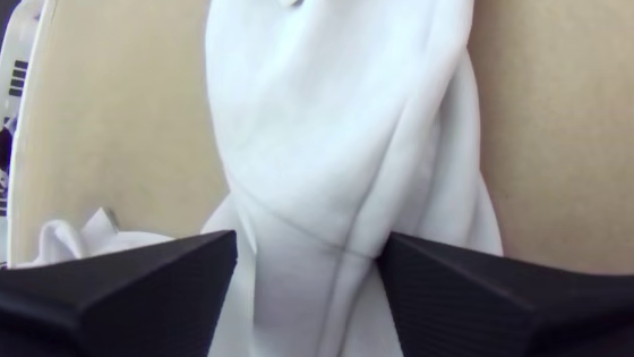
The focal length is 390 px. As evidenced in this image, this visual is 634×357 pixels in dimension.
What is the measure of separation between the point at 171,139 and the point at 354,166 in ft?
0.482

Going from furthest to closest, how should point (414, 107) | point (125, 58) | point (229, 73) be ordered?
1. point (125, 58)
2. point (229, 73)
3. point (414, 107)

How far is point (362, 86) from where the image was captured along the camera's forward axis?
10.9 cm

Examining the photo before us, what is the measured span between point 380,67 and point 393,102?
0.47 inches

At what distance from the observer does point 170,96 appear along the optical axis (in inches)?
8.64

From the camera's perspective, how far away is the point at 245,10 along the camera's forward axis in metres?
0.125

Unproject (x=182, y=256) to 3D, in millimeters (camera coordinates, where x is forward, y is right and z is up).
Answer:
(73, -26, -16)

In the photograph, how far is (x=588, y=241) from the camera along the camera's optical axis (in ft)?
0.344

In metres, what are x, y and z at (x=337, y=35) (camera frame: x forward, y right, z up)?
(0.111, 0.006, 0.043)

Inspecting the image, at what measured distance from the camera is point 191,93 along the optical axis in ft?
0.682

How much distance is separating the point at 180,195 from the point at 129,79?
0.345ft

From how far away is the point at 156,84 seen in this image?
229 millimetres

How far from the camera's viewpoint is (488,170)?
0.123 meters

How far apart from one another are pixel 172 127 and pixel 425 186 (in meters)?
0.160

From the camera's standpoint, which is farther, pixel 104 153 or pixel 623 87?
pixel 104 153

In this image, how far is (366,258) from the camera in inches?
4.37

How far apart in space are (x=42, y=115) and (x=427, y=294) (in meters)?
0.446

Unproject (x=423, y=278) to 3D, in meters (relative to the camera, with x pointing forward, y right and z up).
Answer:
(0.080, 0.023, -0.022)

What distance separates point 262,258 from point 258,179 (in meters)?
0.025

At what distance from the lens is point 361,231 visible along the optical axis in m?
0.108

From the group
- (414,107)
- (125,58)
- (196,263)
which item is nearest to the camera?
(196,263)

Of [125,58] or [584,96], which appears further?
[125,58]
